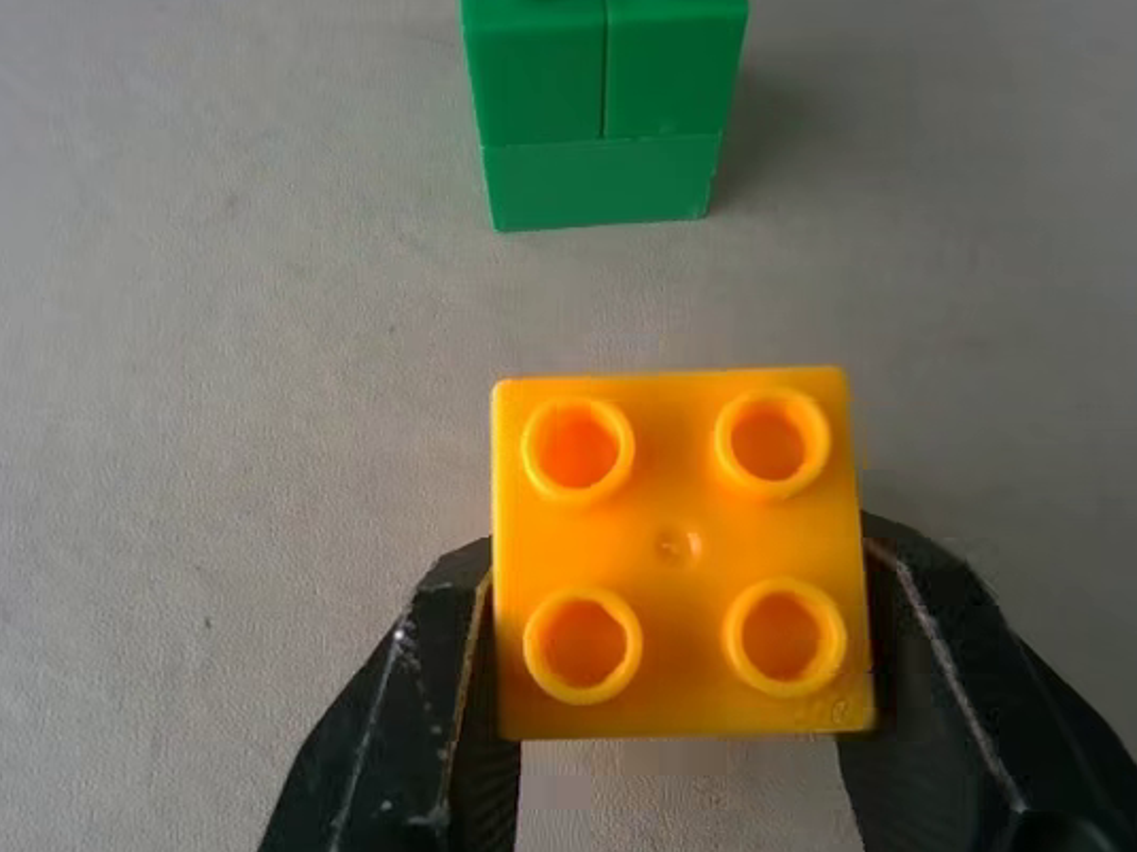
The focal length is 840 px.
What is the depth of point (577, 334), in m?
0.107
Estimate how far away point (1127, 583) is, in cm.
9.5
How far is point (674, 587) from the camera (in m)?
0.076
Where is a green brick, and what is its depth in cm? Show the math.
Pixel: (672, 47)
Opposite edges: (606, 65), (736, 65)
Apparent size = 736 - 606 = 130 px
Actual size ≈ 1.5 cm
Distance from the camera = focal length × actual size / apparent size = 840 × 1.5 / 130 = 9.7 cm
